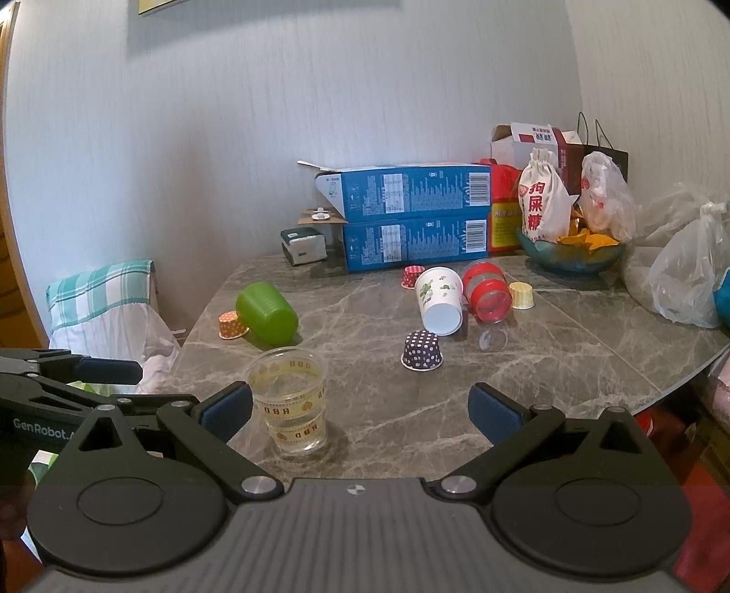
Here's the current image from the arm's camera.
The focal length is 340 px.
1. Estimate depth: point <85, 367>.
18 cm
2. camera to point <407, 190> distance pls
62 cm
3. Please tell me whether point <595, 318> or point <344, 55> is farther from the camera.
Point <344, 55>
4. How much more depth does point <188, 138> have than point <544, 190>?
20 cm
